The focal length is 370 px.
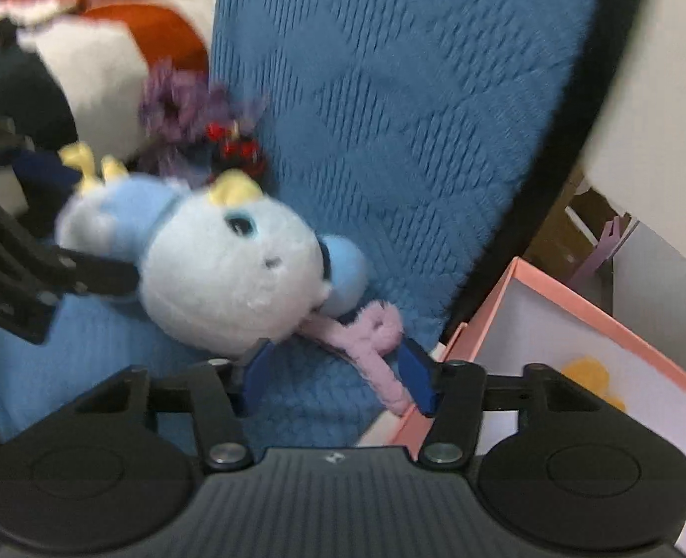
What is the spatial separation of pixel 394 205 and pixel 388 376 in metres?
0.13

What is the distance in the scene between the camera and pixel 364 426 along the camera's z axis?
0.25 meters

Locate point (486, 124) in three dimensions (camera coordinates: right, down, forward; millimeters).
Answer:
(91, -95, 199)

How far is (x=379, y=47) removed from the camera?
216 millimetres

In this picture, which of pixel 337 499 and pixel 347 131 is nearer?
pixel 337 499

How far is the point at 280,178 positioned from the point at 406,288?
0.16 meters

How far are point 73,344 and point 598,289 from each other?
101.3 centimetres

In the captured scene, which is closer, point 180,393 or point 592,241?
point 180,393

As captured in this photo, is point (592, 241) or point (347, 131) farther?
point (592, 241)

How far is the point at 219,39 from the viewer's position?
29.4 cm

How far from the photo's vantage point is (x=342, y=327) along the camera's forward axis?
10.66 inches

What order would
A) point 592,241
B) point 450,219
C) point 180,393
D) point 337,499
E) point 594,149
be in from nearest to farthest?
1. point 337,499
2. point 180,393
3. point 594,149
4. point 450,219
5. point 592,241

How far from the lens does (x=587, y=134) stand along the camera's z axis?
16.3 centimetres

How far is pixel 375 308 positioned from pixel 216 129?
0.795 feet

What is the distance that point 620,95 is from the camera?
140 millimetres

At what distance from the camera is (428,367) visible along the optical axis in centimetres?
10.0

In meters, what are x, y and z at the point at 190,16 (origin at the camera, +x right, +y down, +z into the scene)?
(-0.197, -0.338, 0.350)

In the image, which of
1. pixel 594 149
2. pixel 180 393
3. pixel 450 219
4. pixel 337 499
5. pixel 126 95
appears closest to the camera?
pixel 337 499

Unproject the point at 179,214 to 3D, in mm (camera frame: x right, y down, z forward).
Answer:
(-102, -39, 208)

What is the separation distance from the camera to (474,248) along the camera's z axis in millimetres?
246

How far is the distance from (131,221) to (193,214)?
45 mm

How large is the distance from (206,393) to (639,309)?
34.31 inches

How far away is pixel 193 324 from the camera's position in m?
0.20
